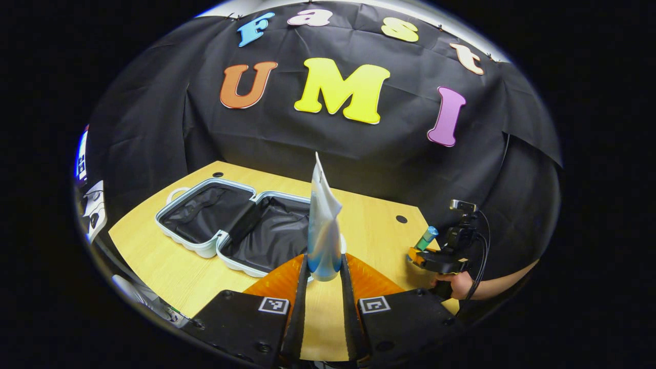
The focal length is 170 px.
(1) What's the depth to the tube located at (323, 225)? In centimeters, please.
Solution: 9.6
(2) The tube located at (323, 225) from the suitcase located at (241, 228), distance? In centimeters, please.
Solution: 34.8
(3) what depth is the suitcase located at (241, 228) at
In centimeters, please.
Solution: 35.5
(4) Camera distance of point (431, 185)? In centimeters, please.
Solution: 63.5
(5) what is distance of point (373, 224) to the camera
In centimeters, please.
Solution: 54.3
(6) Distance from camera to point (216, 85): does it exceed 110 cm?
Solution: No
